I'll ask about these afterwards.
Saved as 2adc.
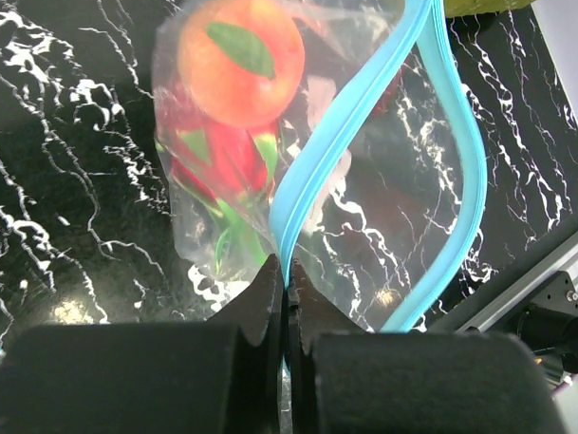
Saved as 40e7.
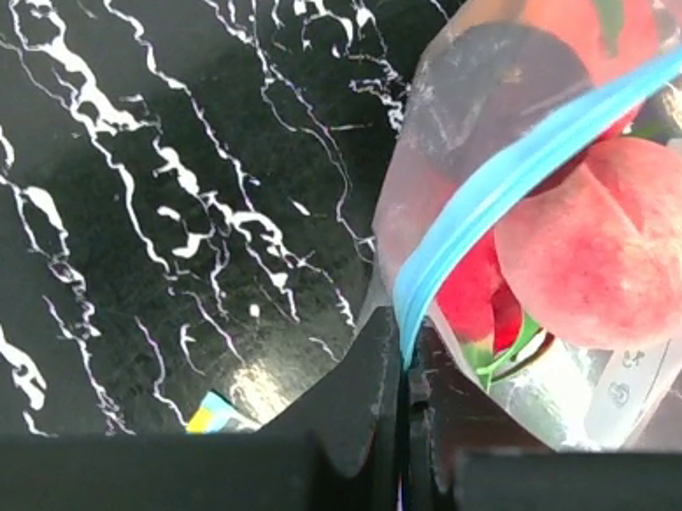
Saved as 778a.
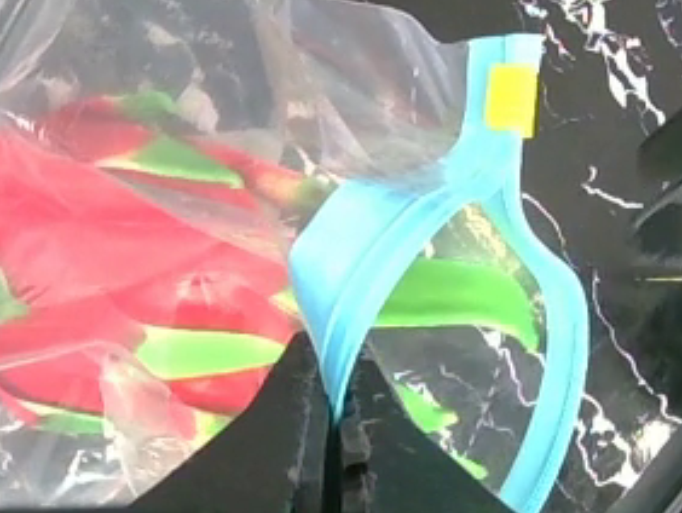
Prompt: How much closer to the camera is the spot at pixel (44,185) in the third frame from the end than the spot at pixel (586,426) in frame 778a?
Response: 11.0 cm

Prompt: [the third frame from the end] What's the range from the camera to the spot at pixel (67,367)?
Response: 3.3 cm

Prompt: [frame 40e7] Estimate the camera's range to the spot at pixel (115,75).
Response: 37.1 cm

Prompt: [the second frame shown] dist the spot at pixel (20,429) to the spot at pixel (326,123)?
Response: 22.7 cm

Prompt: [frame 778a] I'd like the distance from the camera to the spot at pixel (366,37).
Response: 36.8 cm

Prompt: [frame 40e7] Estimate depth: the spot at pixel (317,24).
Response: 36.6 cm

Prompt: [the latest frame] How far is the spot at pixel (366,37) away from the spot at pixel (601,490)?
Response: 22.6 cm

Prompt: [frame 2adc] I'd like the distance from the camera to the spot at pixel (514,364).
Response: 3.3 cm

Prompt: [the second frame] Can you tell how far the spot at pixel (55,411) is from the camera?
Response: 37.5 cm

